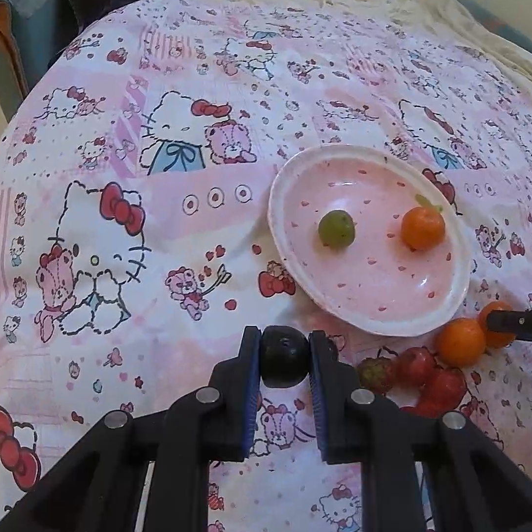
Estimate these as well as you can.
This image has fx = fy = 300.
Query: Which is more compact in actual size, the green grape at x=337, y=229 or the small orange at x=423, y=227?
Result: The green grape.
Query: I need the dark grape at x=284, y=357 at the pink plate at x=380, y=310. Do I move it left or right in the picture?
Result: Right.
Query: Left or right: which way does the small orange at x=423, y=227 travel to reach the dark grape at x=284, y=357 in this shot?
Result: Left.
